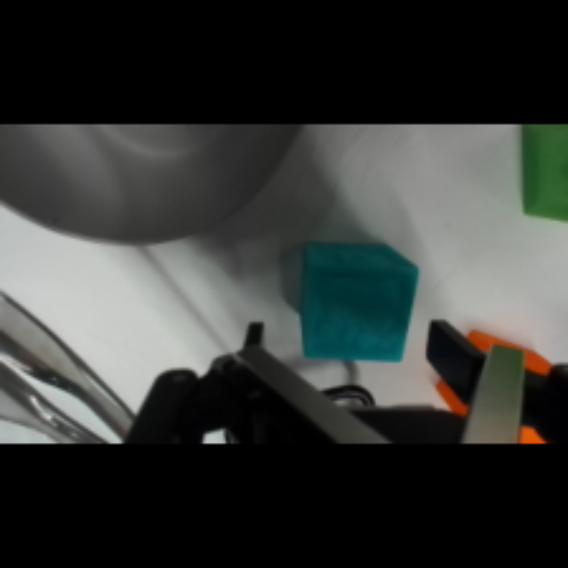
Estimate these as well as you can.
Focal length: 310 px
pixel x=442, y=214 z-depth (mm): 197
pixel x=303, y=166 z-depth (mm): 188
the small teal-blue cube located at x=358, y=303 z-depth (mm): 161
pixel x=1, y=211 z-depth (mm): 196
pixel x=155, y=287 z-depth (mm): 214
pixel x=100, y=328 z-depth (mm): 224
